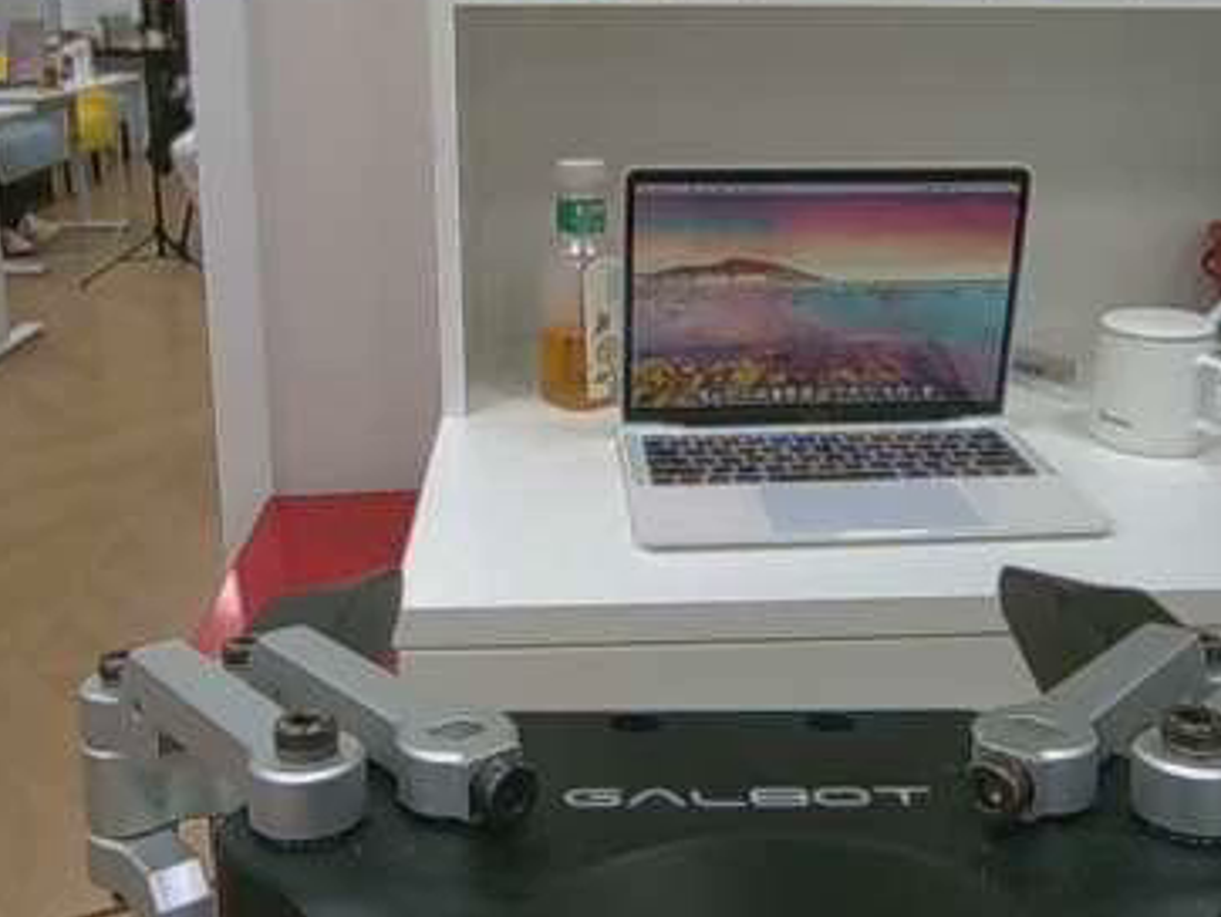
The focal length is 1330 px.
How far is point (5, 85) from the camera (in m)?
5.225
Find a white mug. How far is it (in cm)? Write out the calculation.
Position in the image: (1175, 392)
Opposite edges: (1165, 457), (1181, 313)
Size in pixels = sqrt((1181 - 1165)^2 + (457 - 313)^2) = 145 px
Physical size: about 10.8 cm
Distance = focal length * physical size / size in pixels = 1330 * 10.8 / 145 = 99.1 cm
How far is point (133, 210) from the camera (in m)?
6.164
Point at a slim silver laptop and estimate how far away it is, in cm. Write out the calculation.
Position in the image: (814, 315)
Opposite edges: (855, 171), (866, 541)
Size in pixels = sqrt((866 - 855)^2 + (541 - 171)^2) = 370 px
Physical size: about 25.8 cm
Distance = focal length * physical size / size in pixels = 1330 * 25.8 / 370 = 92.7 cm
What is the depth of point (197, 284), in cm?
478.1
